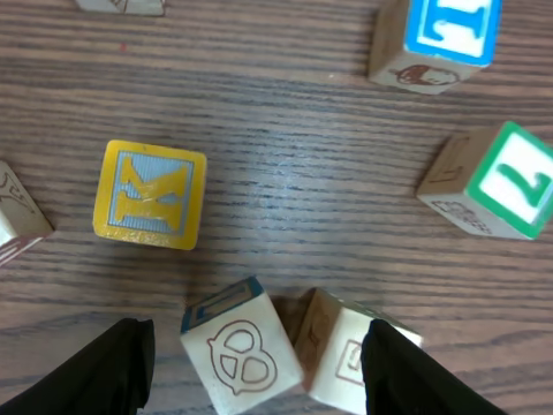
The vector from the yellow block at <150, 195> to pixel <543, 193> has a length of 5 in.
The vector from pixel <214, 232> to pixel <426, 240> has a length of 3 in.
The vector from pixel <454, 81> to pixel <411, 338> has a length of 4 in.
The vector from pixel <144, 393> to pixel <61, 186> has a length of 3 in.
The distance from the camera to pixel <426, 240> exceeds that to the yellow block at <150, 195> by 2 in.
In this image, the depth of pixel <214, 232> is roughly 6 in.
